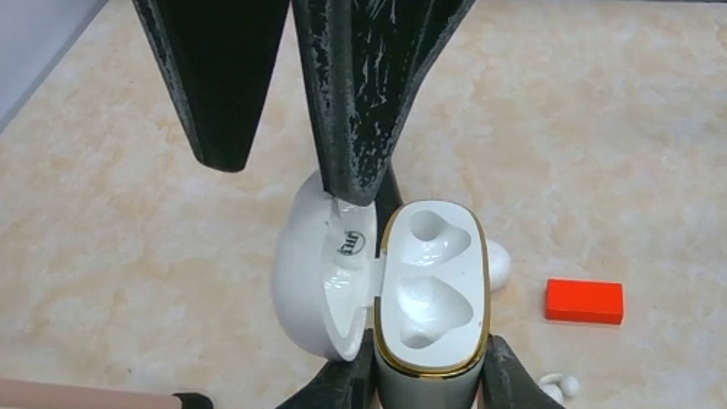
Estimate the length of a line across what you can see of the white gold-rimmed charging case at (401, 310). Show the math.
Real size ≈ 4.2 cm
Endpoints: (272, 283), (487, 329)
Size in the image = √((487 − 272)² + (329 − 283)²) = 220 px
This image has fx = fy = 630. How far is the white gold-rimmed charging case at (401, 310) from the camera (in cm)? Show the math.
Distance from the camera = focal length × real size / size in the image = 630 × 4.2 / 220 = 12.0 cm
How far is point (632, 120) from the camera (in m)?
0.535
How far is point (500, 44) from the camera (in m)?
0.613
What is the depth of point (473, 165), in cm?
52.0
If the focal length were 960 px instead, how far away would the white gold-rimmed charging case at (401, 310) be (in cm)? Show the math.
Distance from the camera = focal length × real size / size in the image = 960 × 4.2 / 220 = 18.3 cm
